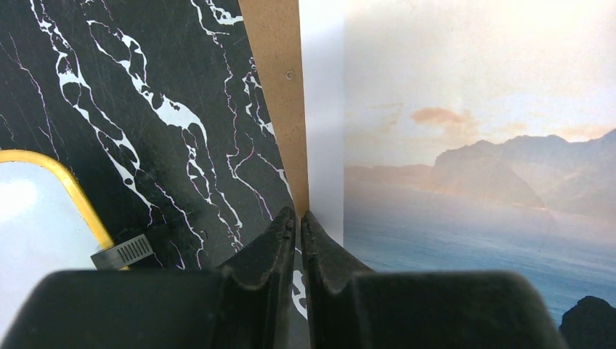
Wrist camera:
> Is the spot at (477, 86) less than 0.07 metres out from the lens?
No.
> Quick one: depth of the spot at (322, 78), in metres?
0.125
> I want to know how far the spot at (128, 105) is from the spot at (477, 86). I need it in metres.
0.170
